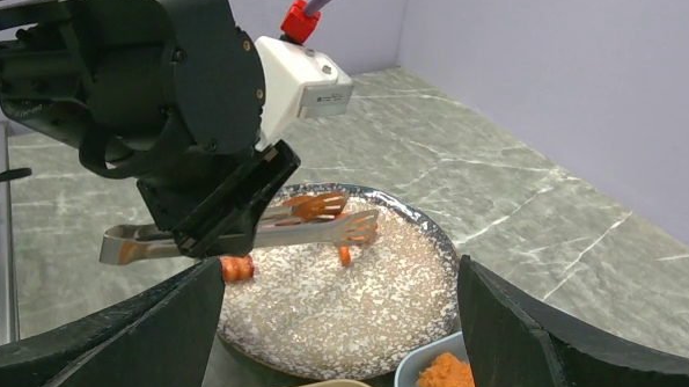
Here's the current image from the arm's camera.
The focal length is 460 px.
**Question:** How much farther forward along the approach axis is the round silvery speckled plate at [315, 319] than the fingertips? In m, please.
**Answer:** 0.12 meters

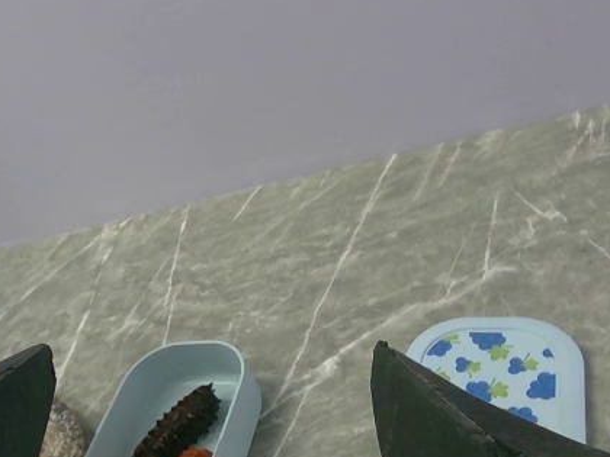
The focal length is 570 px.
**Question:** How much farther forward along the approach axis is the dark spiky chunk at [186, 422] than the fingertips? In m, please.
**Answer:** 0.10 meters

